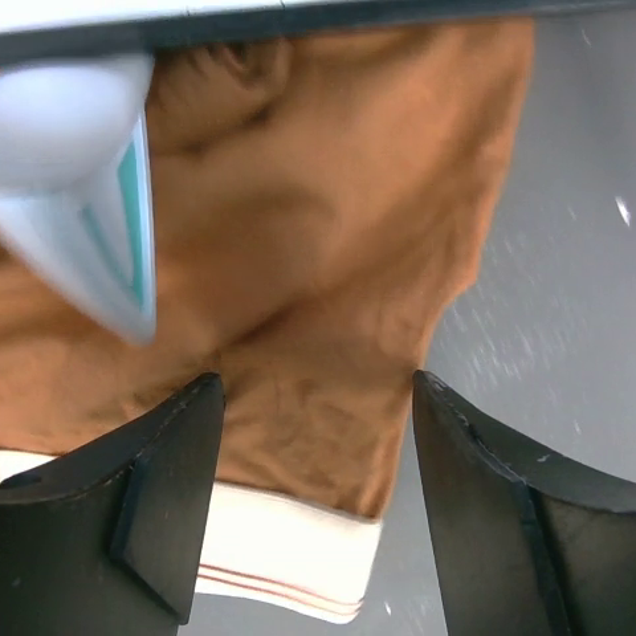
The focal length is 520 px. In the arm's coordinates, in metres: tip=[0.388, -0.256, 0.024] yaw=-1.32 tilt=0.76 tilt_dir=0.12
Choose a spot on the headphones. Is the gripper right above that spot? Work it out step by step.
Headphones: at (28, 131)
Going straight down, the gripper lands at: (315, 384)
Gap right in the picture ~ -0.053 m
Gap up in the picture ~ 0.057 m
Picture right, in the arm's axes = (cos(yaw), sin(yaw)) = (cos(-1.32), sin(-1.32)) = (0.248, -0.969)
Picture up, in the arm's axes = (-sin(yaw), cos(yaw)) = (0.969, 0.248)
Move = gap right * picture right + gap up * picture up = -0.053 * (0.248, -0.969) + 0.057 * (0.969, 0.248) = (0.042, 0.065) m
New position = tip + move = (0.388, -0.256) + (0.042, 0.065) = (0.430, -0.191) m
Distance to move = sqrt(0.042**2 + 0.065**2) = 0.077 m
Lined up (within 0.02 m)? 0.077 >= 0.02, so no
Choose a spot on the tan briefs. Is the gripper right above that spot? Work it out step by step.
Tan briefs: at (333, 252)
Going straight down, the gripper lands at: (315, 384)
Gap right in the picture ~ 0.005 m
Gap up in the picture ~ 0.038 m
Picture right, in the arm's axes = (cos(yaw), sin(yaw)) = (cos(-1.32), sin(-1.32)) = (0.248, -0.969)
Picture up, in the arm's axes = (-sin(yaw), cos(yaw)) = (0.969, 0.248)
Move = gap right * picture right + gap up * picture up = 0.005 * (0.248, -0.969) + 0.038 * (0.969, 0.248) = (0.038, 0.005) m
New position = tip + move = (0.388, -0.256) + (0.038, 0.005) = (0.426, -0.251) m
Distance to move = sqrt(0.038**2 + 0.005**2) = 0.038 m
Lined up (within 0.02 m)? 0.038 >= 0.02, so no
